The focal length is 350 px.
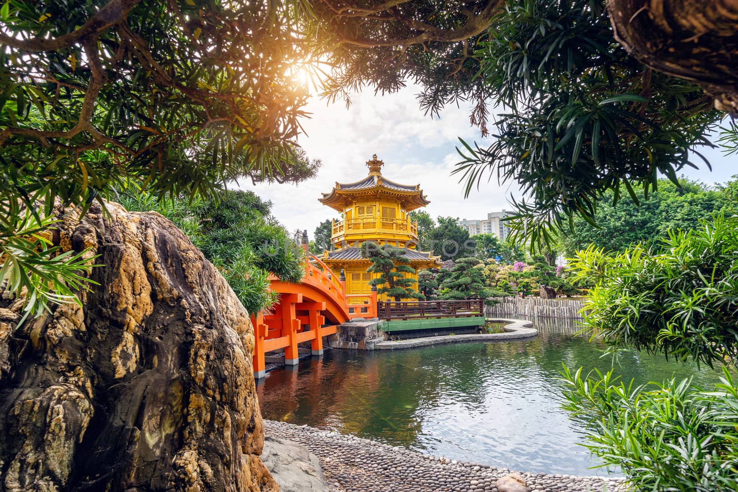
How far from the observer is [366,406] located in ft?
22.0

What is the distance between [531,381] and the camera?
8258 mm

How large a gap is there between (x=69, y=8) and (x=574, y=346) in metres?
14.2

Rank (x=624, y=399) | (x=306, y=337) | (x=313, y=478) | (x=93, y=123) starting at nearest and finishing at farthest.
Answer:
1. (x=93, y=123)
2. (x=624, y=399)
3. (x=313, y=478)
4. (x=306, y=337)

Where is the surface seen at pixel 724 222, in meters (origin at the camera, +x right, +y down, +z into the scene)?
(1.48, -0.10, 1.44)

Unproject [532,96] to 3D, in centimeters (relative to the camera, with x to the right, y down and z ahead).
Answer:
(65, -60, 138)

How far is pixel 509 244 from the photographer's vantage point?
1909mm

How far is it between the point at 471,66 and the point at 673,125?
2788 millimetres

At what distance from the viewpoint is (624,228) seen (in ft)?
66.4

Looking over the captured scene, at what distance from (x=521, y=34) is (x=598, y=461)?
609 cm

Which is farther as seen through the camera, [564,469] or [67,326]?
[564,469]

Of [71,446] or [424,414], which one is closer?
[71,446]

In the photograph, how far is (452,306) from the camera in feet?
50.9

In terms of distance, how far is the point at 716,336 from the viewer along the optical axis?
1388 millimetres

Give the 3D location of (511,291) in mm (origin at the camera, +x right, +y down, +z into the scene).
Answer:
(8961, 2847, 21797)

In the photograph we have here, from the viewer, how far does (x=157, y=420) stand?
1655 mm

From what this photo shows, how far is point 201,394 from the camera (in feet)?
5.89

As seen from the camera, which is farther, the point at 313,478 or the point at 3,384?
the point at 313,478

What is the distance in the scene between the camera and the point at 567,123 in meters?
1.20

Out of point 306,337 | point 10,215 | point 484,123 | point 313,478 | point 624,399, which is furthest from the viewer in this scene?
point 306,337

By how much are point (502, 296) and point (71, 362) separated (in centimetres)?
2364

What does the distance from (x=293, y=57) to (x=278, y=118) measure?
0.74ft

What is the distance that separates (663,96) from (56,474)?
2858mm
